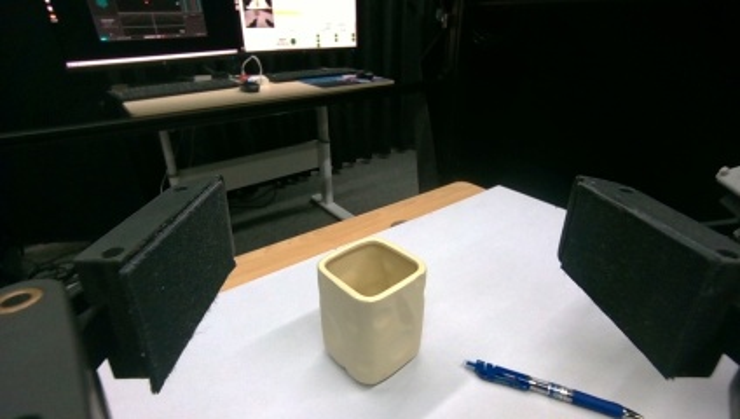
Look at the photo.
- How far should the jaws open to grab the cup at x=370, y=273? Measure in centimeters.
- I'd estimate 9.4 cm.
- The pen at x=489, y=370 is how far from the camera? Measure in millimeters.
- About 361 mm from the camera.
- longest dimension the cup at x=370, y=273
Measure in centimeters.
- About 13.6 cm, I think.
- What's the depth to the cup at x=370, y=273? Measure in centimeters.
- I'd say 39.9 cm.
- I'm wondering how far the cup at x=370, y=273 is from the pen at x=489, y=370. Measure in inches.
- Around 5.8 in, point to point.
